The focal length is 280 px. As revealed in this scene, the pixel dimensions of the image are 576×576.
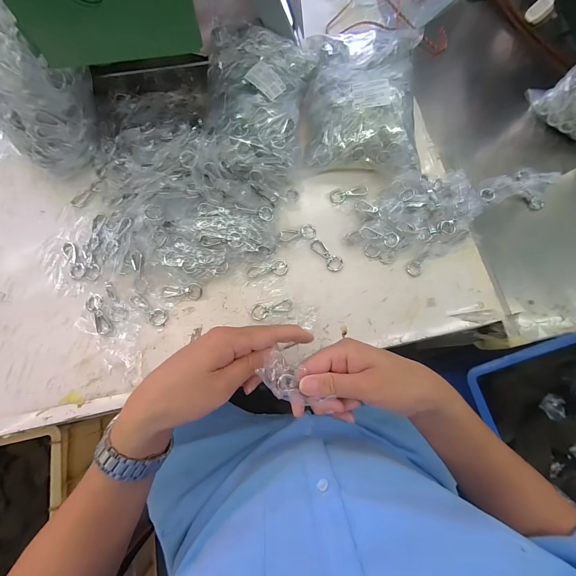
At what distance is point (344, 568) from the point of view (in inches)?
7.80

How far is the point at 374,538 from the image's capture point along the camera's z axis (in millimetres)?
217

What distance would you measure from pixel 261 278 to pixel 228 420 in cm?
24.3

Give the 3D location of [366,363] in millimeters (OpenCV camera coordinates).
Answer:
(76, 73, 273)

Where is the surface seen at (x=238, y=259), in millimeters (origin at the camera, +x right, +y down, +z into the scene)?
(-70, -41, 399)

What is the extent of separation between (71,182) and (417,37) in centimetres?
58.2

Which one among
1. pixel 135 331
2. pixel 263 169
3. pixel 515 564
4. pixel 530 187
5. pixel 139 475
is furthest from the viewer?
pixel 530 187

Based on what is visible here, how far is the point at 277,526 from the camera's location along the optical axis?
0.226 metres

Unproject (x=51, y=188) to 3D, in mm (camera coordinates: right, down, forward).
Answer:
(-354, -149, 424)

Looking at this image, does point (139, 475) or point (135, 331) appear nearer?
point (139, 475)

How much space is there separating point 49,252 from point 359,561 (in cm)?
49.0

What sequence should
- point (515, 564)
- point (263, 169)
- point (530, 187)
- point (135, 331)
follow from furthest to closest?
point (530, 187) > point (263, 169) > point (135, 331) > point (515, 564)

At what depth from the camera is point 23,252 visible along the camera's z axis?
1.289 feet

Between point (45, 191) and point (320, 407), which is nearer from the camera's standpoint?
point (320, 407)

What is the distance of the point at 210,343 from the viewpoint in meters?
0.250

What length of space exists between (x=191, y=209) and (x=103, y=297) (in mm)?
166

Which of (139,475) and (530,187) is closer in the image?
(139,475)

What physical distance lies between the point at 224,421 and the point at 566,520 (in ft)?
1.379

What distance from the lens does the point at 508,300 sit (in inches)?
16.02

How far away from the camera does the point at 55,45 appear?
10.41 inches

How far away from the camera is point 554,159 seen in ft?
1.711

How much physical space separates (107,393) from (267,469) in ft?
0.710

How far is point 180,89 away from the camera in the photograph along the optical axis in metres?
0.475
